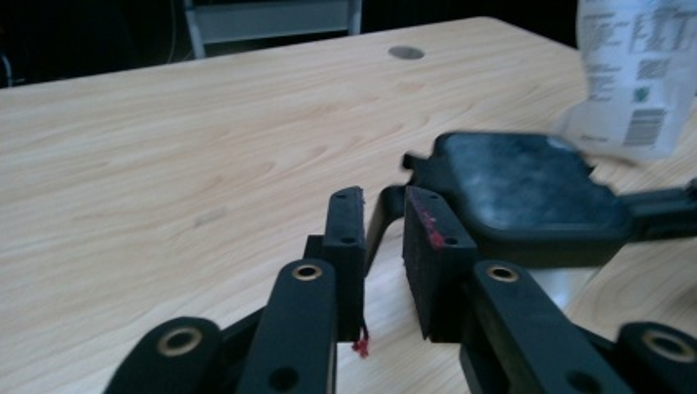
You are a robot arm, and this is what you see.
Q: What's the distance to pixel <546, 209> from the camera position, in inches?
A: 5.8 inches.
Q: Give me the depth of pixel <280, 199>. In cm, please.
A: 26.3 centimeters.
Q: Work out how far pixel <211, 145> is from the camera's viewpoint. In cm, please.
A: 30.7 centimeters.
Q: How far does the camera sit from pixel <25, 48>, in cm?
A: 137.0 centimeters.
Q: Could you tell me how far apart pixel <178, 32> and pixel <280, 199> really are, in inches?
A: 61.2 inches.
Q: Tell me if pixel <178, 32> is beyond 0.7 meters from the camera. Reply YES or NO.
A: YES.
